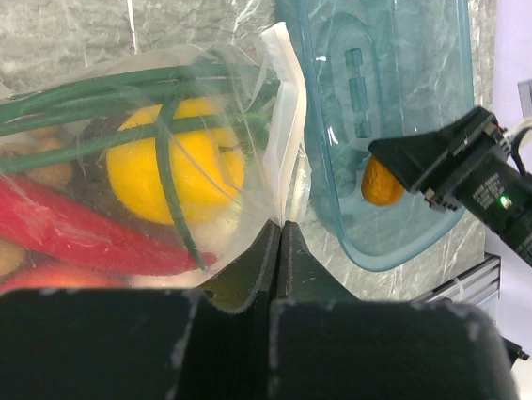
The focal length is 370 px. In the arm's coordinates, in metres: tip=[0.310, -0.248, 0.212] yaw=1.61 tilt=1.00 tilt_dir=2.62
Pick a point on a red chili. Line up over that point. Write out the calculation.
Red chili: pixel (44, 221)
Where the gripper would land: (159, 195)
Offset right in the image ≈ -0.069 m
Offset up in the image ≈ -0.016 m
Image right, in the arm's axes = (cos(yaw), sin(yaw)) = (cos(1.61), sin(1.61)) = (-0.039, 0.999)
Image up, in the arm's axes = (-sin(yaw), cos(yaw)) = (-0.999, -0.039)
Move = offset right · image right + offset up · image up = -0.069 · (-0.039, 0.999) + (-0.016) · (-0.999, -0.039) = (0.019, -0.068) m
Goal = tip + move = (0.310, -0.248) + (0.019, -0.068) = (0.329, -0.316) m
Distance to move = √(0.019² + (-0.068)²) = 0.071 m
Already lined up (within 0.02 m)? 0.071 ≥ 0.02, so no
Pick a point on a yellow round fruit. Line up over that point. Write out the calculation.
Yellow round fruit: pixel (208, 173)
Where the gripper would land: (159, 195)
Offset right in the image ≈ 0.030 m
Offset up in the image ≈ 0.016 m
Image right, in the arm's axes = (cos(yaw), sin(yaw)) = (cos(1.61), sin(1.61)) = (-0.039, 0.999)
Image up, in the arm's axes = (-sin(yaw), cos(yaw)) = (-0.999, -0.039)
Move = offset right · image right + offset up · image up = 0.030 · (-0.039, 0.999) + 0.016 · (-0.999, -0.039) = (-0.017, 0.029) m
Goal = tip + move = (0.310, -0.248) + (-0.017, 0.029) = (0.293, -0.219) m
Distance to move = √((-0.017)² + 0.029²) = 0.034 m
Already lined up (within 0.02 m)? 0.034 ≥ 0.02, so no
